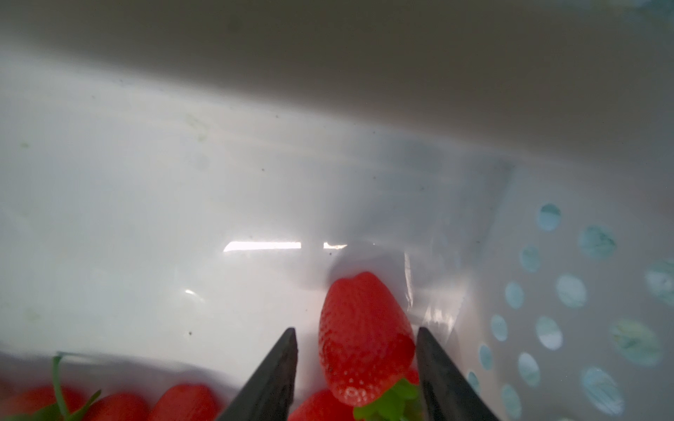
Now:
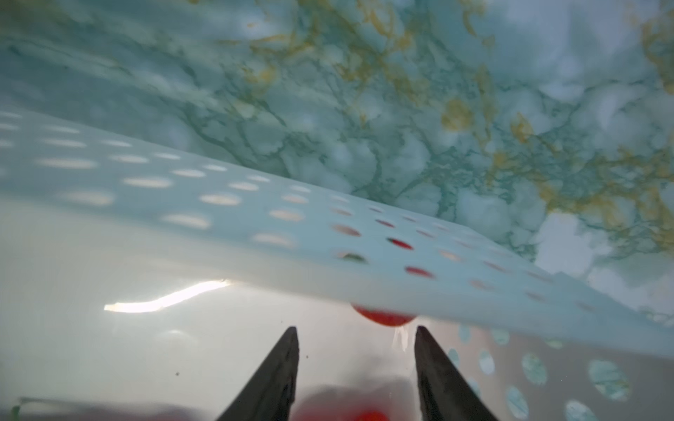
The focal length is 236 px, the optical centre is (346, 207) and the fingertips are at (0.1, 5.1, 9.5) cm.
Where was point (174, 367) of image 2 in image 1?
[186, 326]
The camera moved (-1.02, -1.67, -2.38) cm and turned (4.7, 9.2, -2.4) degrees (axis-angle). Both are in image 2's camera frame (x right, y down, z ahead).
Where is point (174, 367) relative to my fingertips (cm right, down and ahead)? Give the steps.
Match in image 1: (186, 326)
Lens distortion: small
Without the rotation = (186, 326) rotated by (-4.7, -9.2, 2.4) degrees = (106, 362)
Disparity in x = 106 - 174 = -68 px
Pixels from centre = 106 - 346 = -240 px
Depth = (focal length · move right - pixels from centre · move ahead) / disparity = (236 · (-1.02) - (-240) · (-2.38)) / (-68) = (-240.72 - 571.2) / (-68) = -811.92 / (-68) = 11.9 cm
Right of the camera ≈ -8.8 cm
Down from the camera ≈ 7.6 cm
From the fingertips = (right, down, depth) - fingertips = (-8.8, 7.6, 11.9) - (0.1, 5.1, 9.5) = (-8.9, 2.5, 2.4) cm
Is that point where the fingertips would close? no
